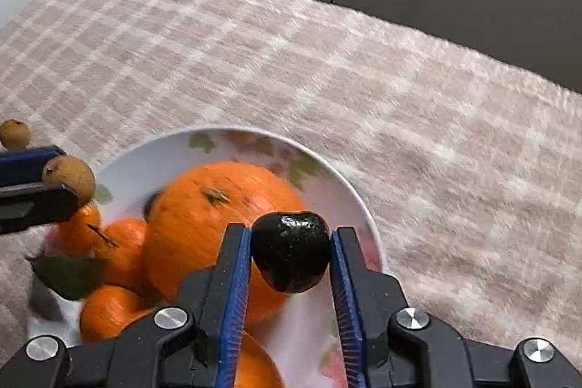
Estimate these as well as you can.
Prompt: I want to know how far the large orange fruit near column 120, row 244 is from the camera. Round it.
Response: 19cm

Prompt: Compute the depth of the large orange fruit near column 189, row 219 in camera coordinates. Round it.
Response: 16cm

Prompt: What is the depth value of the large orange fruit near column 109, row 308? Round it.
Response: 17cm

